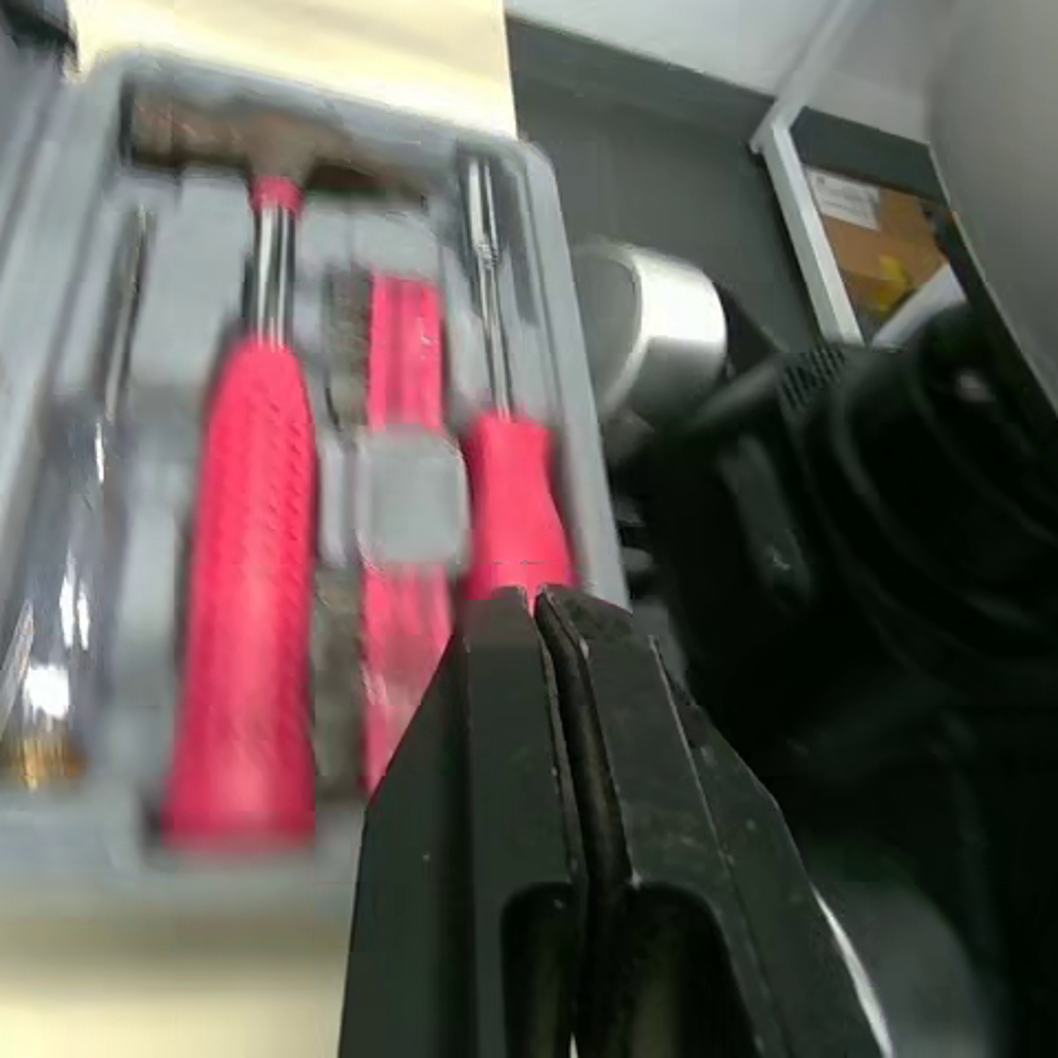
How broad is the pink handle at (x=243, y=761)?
~1.9 centimetres
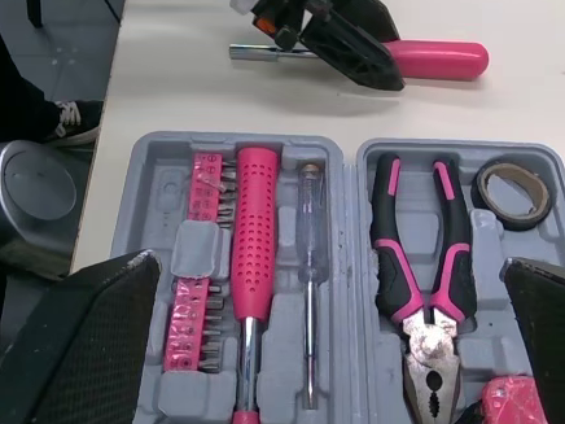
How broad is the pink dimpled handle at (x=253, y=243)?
~2.1 centimetres
